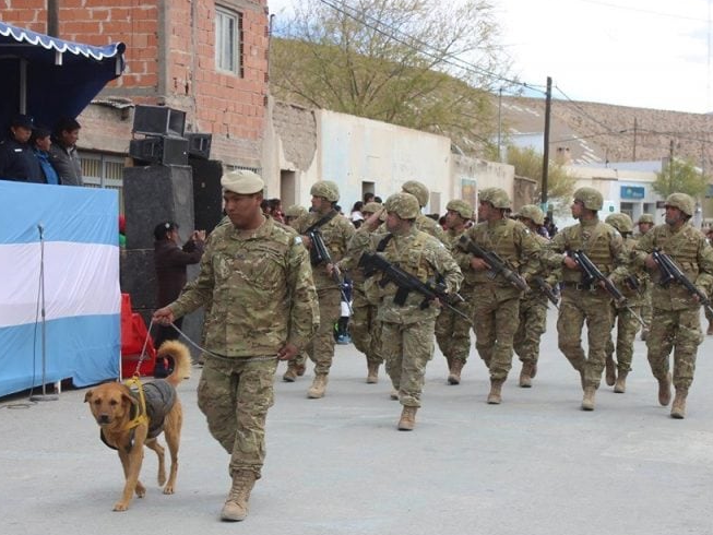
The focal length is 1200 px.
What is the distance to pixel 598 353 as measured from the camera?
1120 centimetres

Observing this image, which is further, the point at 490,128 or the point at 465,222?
the point at 490,128

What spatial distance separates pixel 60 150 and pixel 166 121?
1.92 meters

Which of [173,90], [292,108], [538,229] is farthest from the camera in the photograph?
[292,108]

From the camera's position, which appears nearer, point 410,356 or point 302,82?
point 410,356

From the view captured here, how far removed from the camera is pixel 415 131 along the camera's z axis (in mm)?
31742

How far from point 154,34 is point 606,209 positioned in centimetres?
4987

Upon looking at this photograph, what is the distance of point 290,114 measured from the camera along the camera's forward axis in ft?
78.8

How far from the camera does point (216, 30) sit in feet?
68.3

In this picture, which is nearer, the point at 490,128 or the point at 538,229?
the point at 538,229

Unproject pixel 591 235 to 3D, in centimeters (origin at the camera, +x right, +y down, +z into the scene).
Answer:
(225, -31, 1150)

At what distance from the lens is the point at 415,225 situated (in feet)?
34.9

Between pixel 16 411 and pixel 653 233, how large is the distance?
6.07 m

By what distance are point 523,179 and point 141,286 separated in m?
29.9

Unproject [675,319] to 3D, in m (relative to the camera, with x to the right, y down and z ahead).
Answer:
(2.92, 0.47, 11.00)

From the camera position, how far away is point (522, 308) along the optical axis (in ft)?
42.0

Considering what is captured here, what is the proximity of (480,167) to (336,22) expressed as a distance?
693cm

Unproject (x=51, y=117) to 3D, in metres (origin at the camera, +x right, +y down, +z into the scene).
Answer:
(-3.57, -1.76, 14.01)

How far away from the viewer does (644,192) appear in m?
76.6

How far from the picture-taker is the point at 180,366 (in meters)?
7.14

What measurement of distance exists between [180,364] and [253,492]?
0.89 metres

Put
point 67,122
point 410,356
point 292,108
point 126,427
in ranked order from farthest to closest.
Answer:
point 292,108 → point 67,122 → point 410,356 → point 126,427

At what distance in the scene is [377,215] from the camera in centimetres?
1225
